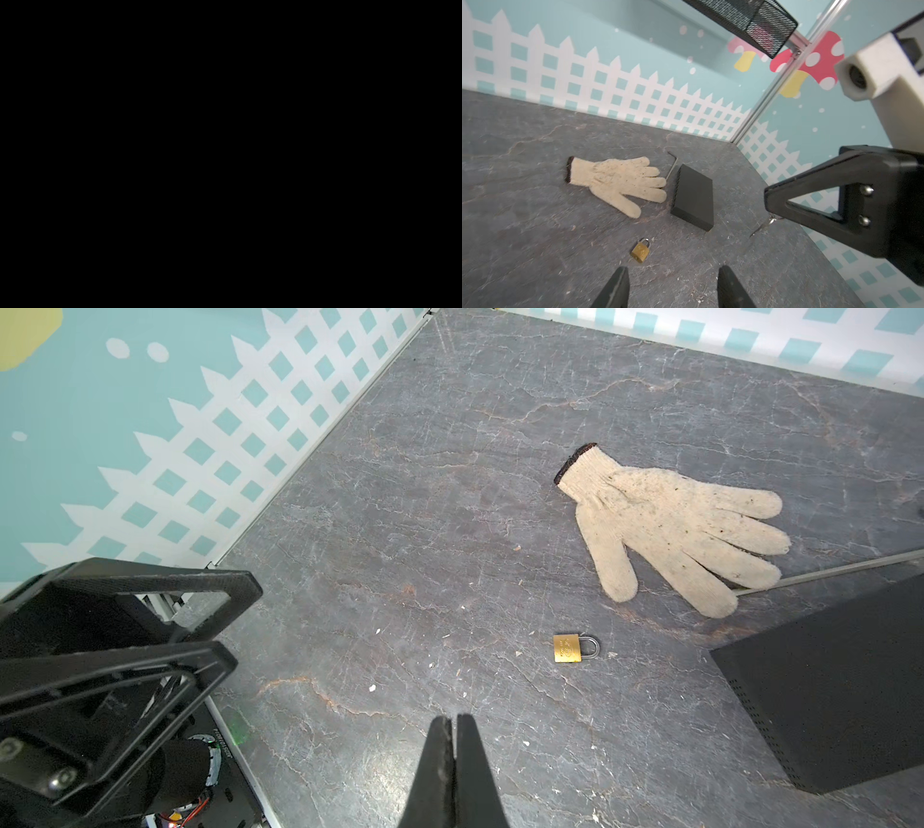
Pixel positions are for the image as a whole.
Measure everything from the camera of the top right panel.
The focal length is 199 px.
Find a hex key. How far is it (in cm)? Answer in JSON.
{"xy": [672, 167], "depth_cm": 56.9}
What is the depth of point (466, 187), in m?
0.30
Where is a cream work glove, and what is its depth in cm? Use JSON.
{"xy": [621, 180], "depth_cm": 43.9}
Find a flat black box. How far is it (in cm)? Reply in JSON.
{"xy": [693, 197], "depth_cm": 48.2}
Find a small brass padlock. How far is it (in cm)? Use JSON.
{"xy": [641, 250], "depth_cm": 34.4}
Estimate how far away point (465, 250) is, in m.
0.25
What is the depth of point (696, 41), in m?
0.60
